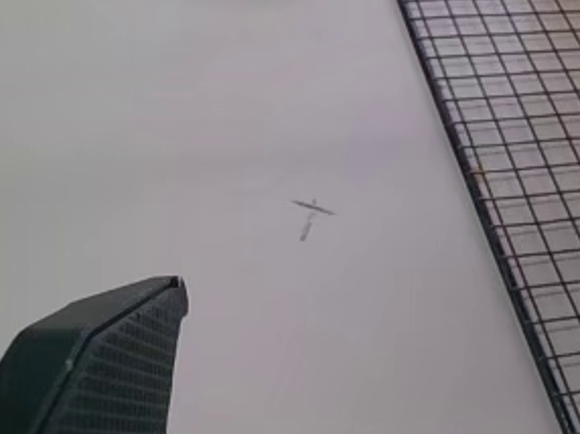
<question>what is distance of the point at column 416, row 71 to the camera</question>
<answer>Around 12.4 inches.</answer>
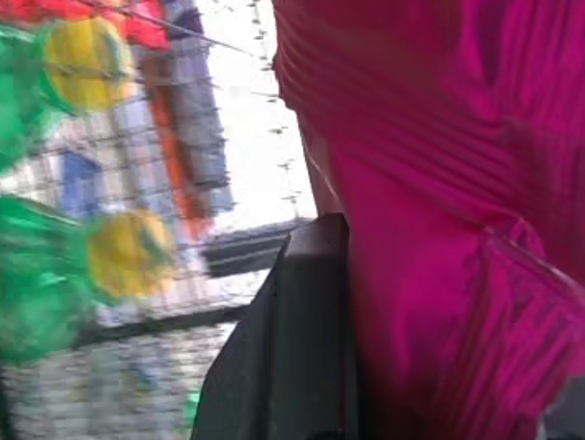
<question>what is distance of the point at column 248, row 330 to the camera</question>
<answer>Around 2.8 inches.</answer>
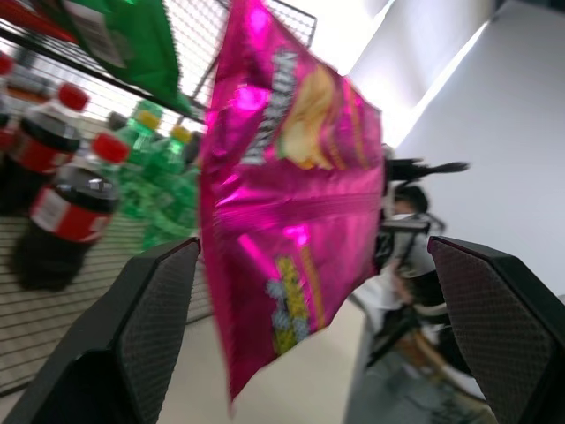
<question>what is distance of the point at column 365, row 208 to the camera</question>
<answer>Around 8.1 inches.</answer>
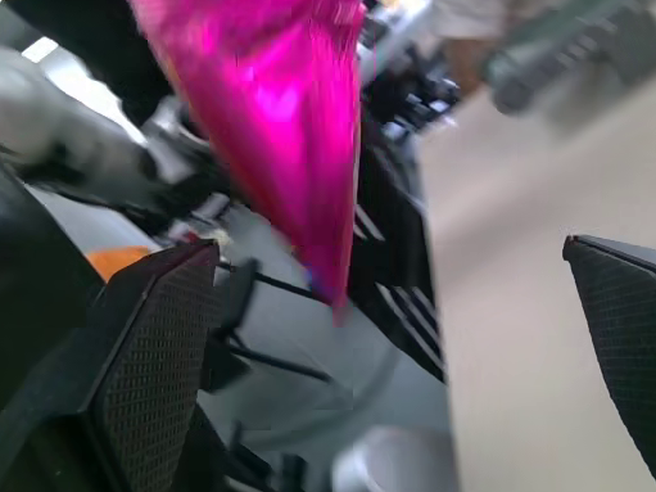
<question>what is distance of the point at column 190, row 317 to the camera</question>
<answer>Around 3.4 inches.</answer>
